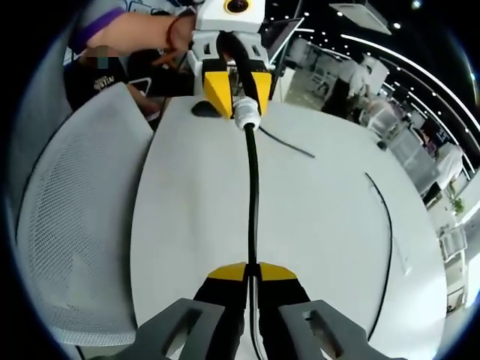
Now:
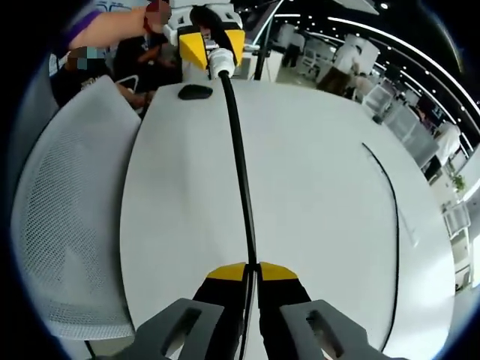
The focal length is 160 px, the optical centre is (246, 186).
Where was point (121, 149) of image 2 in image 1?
[133, 160]
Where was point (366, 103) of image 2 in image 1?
[372, 124]
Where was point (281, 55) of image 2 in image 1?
[293, 72]
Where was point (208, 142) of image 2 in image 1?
[220, 164]
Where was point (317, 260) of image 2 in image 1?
[311, 283]
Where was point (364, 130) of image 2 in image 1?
[367, 157]
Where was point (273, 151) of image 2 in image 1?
[280, 179]
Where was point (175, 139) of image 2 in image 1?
[188, 158]
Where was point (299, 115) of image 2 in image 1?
[307, 141]
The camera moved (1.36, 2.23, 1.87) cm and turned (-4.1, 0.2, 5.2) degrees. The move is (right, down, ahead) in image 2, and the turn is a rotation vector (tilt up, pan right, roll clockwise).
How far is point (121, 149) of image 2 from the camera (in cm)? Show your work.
Match in image 1: (133, 160)
Lens distortion: too large to triangulate
Depth: about 23.7 cm
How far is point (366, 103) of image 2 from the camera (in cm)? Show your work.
Match in image 1: (372, 124)
Lens distortion: too large to triangulate
Depth: about 173.8 cm
